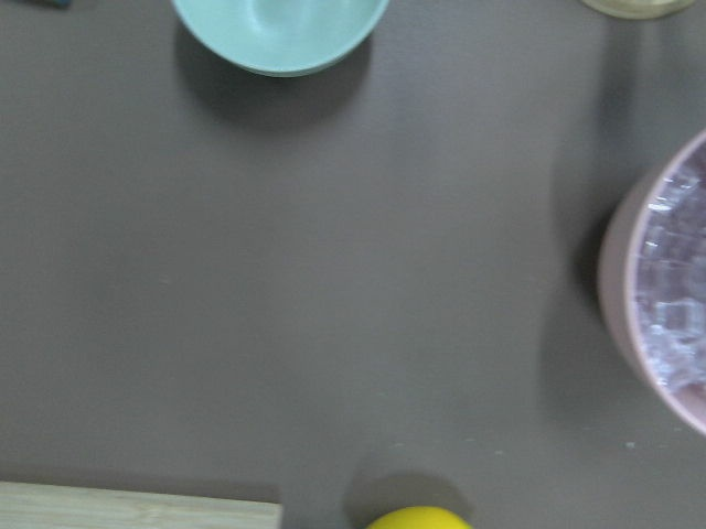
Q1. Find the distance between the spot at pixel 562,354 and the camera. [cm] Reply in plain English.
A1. From the viewpoint of this photo, the spot at pixel 562,354 is 37.2 centimetres away.

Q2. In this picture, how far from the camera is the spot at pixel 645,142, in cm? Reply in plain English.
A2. The spot at pixel 645,142 is at a depth of 36.9 centimetres.

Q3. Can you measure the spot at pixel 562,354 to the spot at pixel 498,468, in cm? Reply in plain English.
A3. The straight-line distance between the spot at pixel 562,354 and the spot at pixel 498,468 is 9.6 centimetres.

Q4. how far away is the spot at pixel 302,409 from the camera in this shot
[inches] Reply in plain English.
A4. From the lens, the spot at pixel 302,409 is about 14.4 inches away.

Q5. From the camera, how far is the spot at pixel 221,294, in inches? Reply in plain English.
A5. Seen from the camera, the spot at pixel 221,294 lies at a depth of 14.1 inches.

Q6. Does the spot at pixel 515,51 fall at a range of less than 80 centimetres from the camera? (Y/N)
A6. Y

